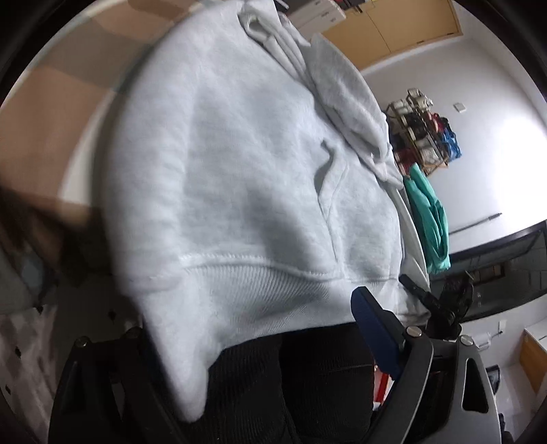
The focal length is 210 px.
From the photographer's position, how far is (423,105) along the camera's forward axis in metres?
1.023

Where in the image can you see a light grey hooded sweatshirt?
(239,171)

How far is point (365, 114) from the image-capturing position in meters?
0.217

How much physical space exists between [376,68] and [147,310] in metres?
2.518

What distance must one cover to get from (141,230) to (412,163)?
152.1 centimetres

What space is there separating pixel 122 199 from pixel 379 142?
0.296 metres

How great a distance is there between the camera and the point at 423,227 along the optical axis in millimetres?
422

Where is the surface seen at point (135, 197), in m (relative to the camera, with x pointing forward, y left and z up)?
(0.066, 0.051, 0.013)

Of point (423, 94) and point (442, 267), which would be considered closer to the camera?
point (442, 267)

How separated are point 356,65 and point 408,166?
4.316ft

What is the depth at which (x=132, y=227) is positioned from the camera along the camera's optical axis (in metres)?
0.065

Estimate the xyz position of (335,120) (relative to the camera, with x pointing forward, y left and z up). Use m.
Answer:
(0.232, -0.077, 0.140)

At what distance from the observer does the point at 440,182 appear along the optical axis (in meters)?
1.227

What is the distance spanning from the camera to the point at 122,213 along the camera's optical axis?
64 mm

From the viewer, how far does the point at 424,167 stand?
1.088 m

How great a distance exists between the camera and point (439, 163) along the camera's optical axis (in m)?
1.025

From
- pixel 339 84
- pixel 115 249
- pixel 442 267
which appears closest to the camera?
pixel 115 249

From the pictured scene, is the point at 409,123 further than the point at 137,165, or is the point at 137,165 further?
the point at 409,123
